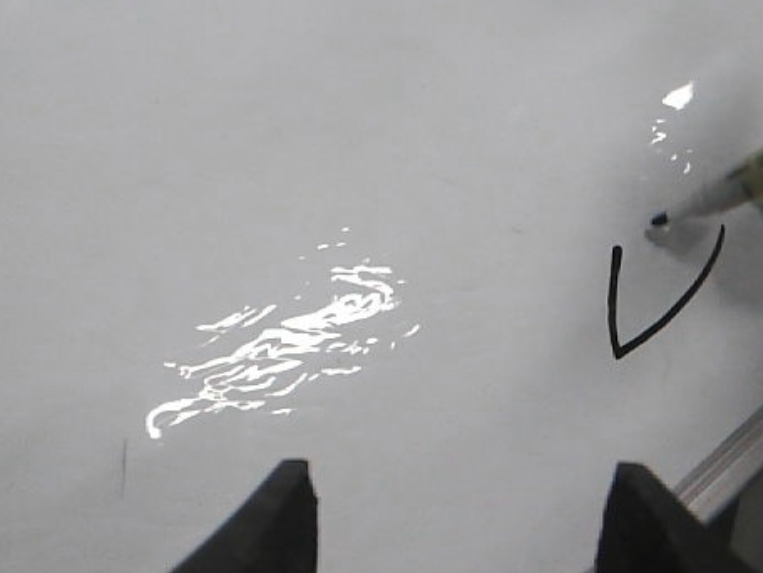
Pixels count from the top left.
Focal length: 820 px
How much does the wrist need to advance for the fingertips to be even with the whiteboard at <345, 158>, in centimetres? About 16.9 cm.
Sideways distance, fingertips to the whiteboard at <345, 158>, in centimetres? About 3.4 cm to the left.
